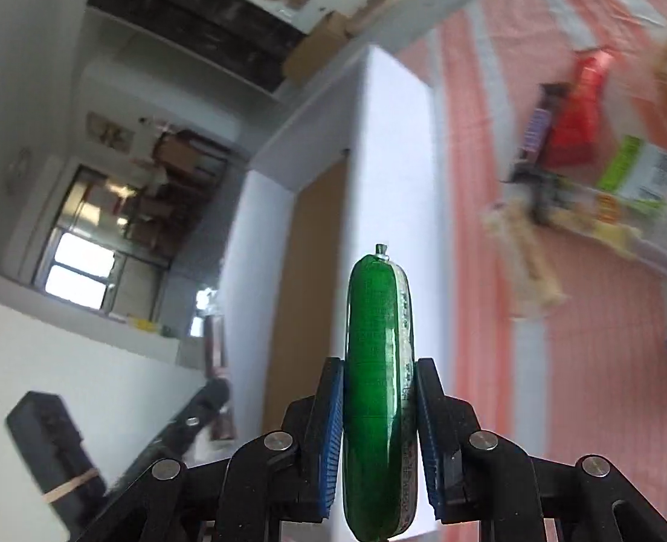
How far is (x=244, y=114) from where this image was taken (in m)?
4.202

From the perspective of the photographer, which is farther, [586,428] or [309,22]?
[309,22]

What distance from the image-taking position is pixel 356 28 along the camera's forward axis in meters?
2.238

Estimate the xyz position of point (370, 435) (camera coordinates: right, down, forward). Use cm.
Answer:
(0.9, 4.4, 9.2)

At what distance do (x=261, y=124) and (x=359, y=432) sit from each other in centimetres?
372.4

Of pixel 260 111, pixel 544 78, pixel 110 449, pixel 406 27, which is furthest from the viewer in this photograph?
pixel 260 111

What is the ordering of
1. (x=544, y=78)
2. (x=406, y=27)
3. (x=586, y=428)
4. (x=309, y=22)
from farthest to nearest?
(x=309, y=22), (x=406, y=27), (x=544, y=78), (x=586, y=428)

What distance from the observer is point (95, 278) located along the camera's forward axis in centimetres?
422.7

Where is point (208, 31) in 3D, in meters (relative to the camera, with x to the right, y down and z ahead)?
(-1.184, -2.123, 2.712)

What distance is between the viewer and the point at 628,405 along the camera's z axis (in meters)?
0.154

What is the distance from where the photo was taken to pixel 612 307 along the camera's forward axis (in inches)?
7.18

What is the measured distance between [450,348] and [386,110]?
23.6 cm

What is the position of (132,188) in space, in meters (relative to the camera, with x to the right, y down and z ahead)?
(-2.858, -1.138, 4.614)

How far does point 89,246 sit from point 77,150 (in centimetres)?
141.0

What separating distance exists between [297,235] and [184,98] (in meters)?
4.216

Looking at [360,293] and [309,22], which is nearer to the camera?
[360,293]

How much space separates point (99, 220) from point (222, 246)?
276.1 cm

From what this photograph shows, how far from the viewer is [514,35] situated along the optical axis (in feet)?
1.066

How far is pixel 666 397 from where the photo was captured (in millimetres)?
135

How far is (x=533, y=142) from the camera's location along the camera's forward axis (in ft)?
0.830

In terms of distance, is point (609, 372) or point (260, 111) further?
point (260, 111)

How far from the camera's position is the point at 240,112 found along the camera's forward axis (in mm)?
4231

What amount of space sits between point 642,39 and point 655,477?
0.338 m
